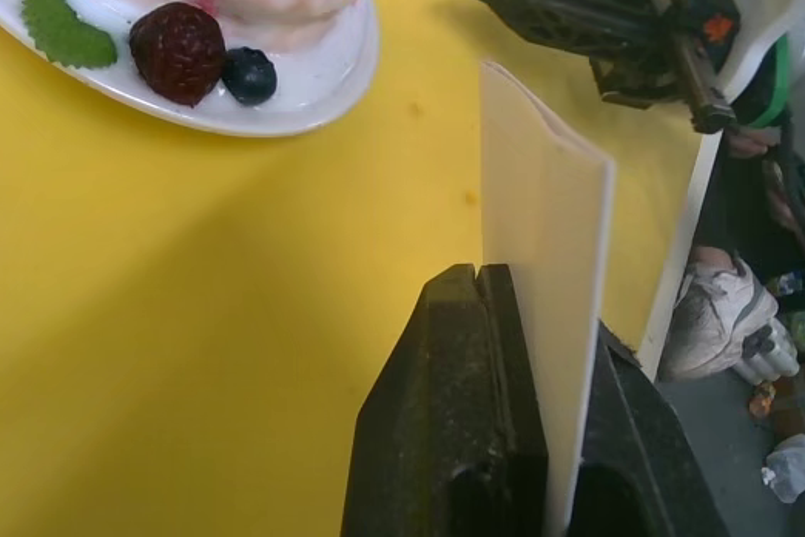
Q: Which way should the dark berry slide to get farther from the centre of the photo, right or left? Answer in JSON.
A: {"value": "left"}
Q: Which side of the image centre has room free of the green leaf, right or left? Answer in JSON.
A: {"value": "right"}
